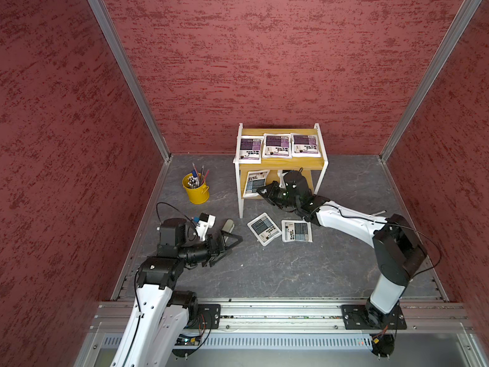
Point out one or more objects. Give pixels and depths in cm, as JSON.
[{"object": "yellow pen bucket", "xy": [200, 194], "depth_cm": 99.7}, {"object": "aluminium base rail", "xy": [237, 317], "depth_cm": 76.6}, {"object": "pens in bucket", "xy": [193, 181], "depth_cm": 90.2}]
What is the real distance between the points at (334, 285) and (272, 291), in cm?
22.8
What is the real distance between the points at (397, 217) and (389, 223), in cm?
2.2
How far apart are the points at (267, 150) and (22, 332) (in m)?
0.77
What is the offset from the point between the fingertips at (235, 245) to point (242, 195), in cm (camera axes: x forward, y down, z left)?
15.7, -14.1, -0.4
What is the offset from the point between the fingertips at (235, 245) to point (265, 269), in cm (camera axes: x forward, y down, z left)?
15.2, 13.8, -9.2
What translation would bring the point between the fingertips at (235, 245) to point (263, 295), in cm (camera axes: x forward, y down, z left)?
9.4, 20.5, -8.5
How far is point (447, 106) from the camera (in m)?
0.85
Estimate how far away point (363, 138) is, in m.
1.19
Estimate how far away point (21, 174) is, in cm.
52.4
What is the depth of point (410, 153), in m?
1.06
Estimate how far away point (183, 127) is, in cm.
113.7
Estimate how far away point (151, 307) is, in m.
0.47
